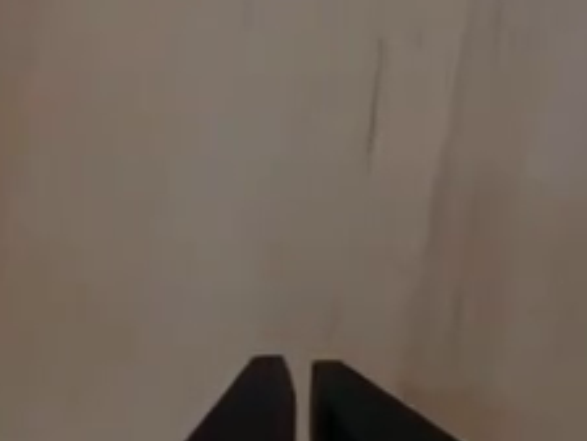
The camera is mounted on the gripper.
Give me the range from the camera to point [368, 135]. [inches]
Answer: Approx. 7 inches
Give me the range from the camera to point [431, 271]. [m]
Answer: Approx. 0.16 meters
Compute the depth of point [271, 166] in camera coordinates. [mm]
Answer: Approx. 170 millimeters
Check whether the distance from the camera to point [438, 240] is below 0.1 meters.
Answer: No
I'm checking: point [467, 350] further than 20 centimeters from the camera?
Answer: No
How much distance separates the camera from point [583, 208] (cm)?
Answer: Approx. 16 centimeters
